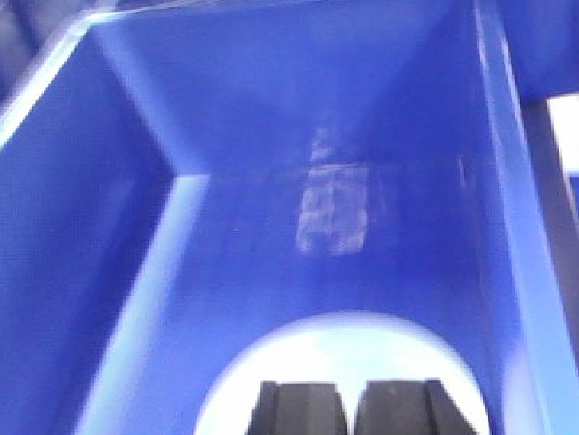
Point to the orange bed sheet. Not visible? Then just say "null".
null

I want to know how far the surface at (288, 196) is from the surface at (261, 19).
The real-world distance between the surface at (288, 196) and the surface at (261, 19) is approximately 158 mm.

